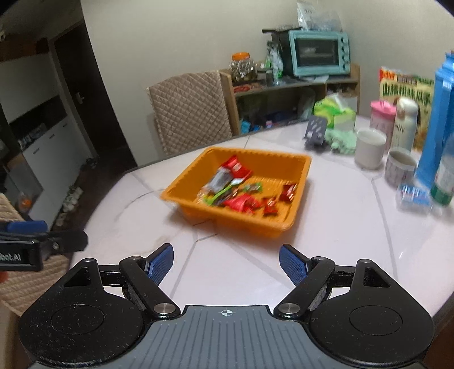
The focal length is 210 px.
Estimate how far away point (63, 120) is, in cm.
213.4
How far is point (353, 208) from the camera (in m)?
0.388
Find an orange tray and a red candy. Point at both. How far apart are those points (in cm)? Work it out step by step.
Orange tray: pixel (275, 169), depth: about 48.9 cm
Red candy: pixel (238, 171), depth: about 50.7 cm
Gap across the image: about 8.5 cm
Depth gap = 50.7 - 48.9 = 1.8 cm
Total distance = sqrt(gap across the image^2 + depth gap^2) = sqrt(8.5^2 + 1.8^2) = 8.7 cm
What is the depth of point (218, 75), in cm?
107.3
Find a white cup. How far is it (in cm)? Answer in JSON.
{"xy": [368, 159], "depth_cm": 44.7}
